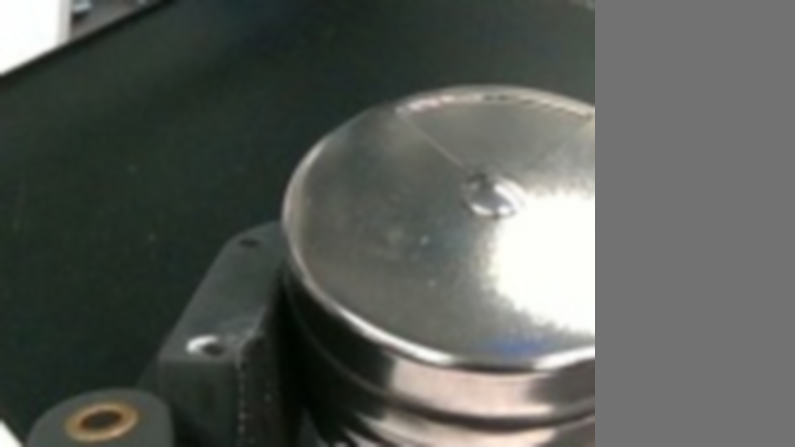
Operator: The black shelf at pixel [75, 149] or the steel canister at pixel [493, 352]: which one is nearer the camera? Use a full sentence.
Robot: Of the black shelf at pixel [75, 149] and the steel canister at pixel [493, 352], nearest the camera position is the steel canister.
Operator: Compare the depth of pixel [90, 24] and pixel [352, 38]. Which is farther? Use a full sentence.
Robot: Comparing pixel [90, 24] with pixel [352, 38], the object at greater depth is pixel [90, 24].
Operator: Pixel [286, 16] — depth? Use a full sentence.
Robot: From the viewpoint of this photo, pixel [286, 16] is 26.1 cm away.
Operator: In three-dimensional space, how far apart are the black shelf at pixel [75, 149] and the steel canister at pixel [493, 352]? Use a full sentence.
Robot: From the black shelf at pixel [75, 149] to the steel canister at pixel [493, 352] it is 18.5 cm.
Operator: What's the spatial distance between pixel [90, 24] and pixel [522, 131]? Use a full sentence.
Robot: Measured point to point, pixel [90, 24] and pixel [522, 131] are 196.9 cm apart.
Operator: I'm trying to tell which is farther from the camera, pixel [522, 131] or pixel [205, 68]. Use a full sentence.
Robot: Looking at pixel [522, 131] and pixel [205, 68], the one further back is pixel [205, 68].
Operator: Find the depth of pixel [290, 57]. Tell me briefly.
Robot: The image puts pixel [290, 57] at a depth of 24.5 cm.
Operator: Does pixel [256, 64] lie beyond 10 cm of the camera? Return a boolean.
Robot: True
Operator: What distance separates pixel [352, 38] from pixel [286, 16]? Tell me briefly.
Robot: The straight-line distance between pixel [352, 38] and pixel [286, 16] is 2.6 cm.
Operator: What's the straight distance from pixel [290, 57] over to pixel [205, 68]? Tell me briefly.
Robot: The straight-line distance between pixel [290, 57] and pixel [205, 68] is 2.5 cm.
